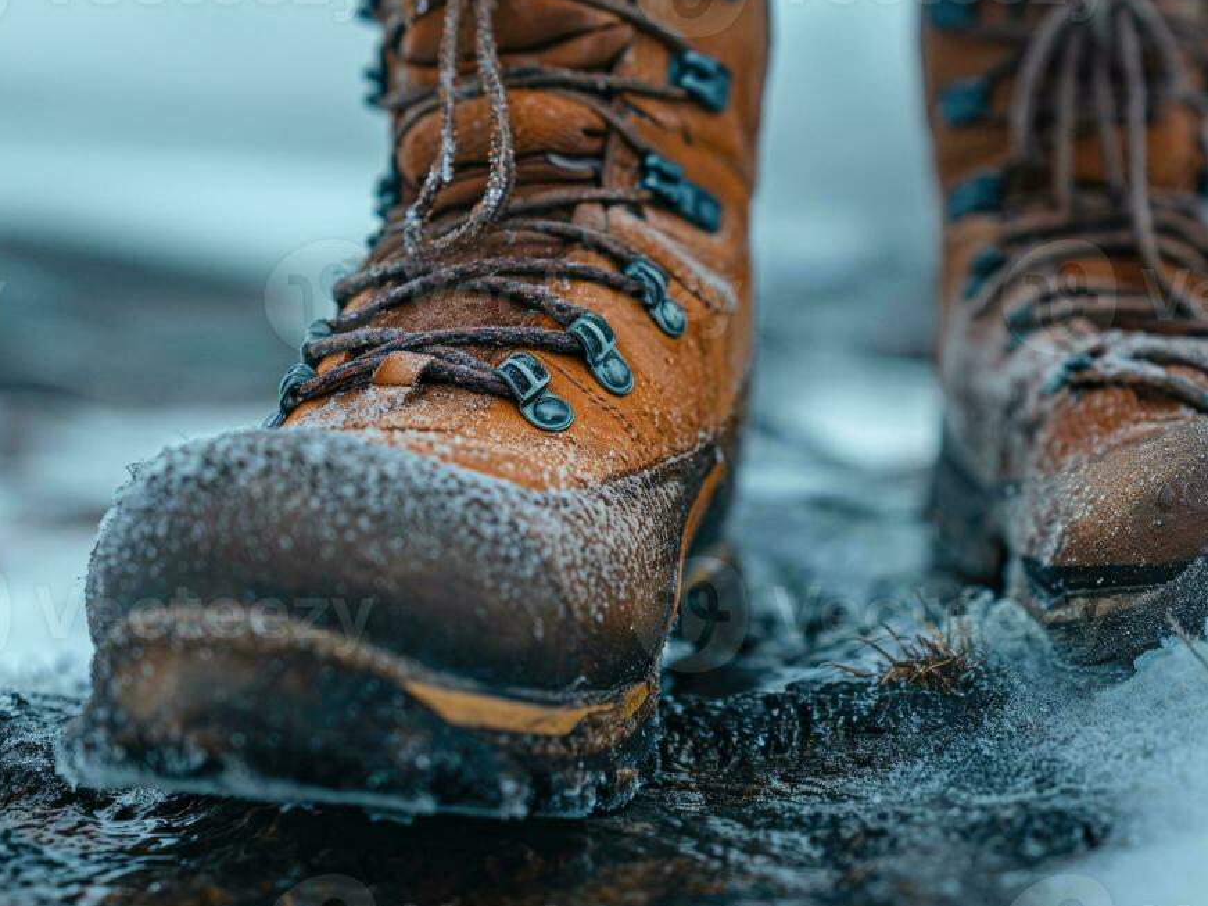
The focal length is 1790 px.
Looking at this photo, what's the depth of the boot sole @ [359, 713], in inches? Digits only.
12.2
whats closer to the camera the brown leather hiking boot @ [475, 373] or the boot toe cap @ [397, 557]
boot toe cap
